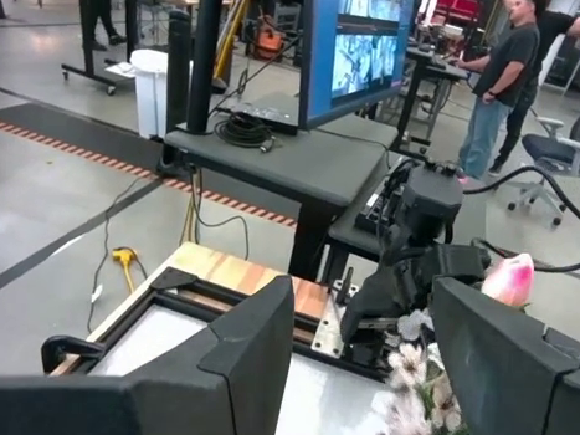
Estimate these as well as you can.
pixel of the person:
<499, 82>
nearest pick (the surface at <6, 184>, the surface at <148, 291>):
the surface at <148, 291>
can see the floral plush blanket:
false
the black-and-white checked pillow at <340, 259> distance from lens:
no black-and-white checked pillow in this image
